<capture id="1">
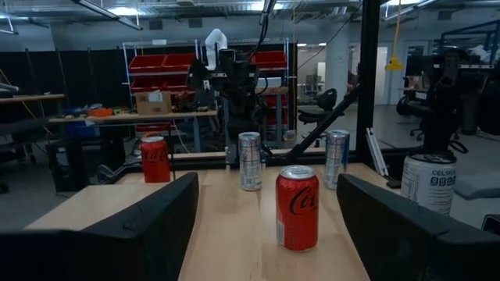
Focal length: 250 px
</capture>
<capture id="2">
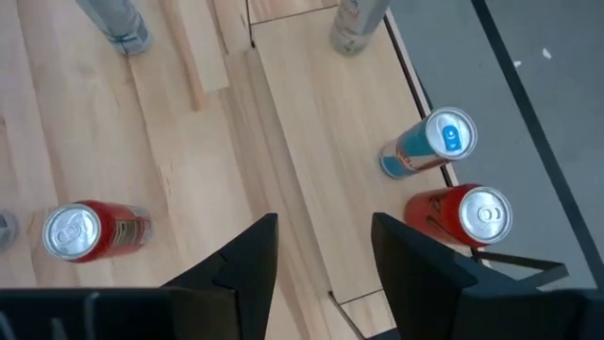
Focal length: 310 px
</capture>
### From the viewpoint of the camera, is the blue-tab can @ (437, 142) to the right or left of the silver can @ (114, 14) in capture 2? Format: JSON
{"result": "right"}

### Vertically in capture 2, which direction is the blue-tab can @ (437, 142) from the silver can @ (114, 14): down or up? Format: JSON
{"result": "down"}

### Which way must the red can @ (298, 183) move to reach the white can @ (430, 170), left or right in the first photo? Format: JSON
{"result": "right"}

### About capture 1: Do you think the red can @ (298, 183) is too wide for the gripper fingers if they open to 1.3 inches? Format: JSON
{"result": true}

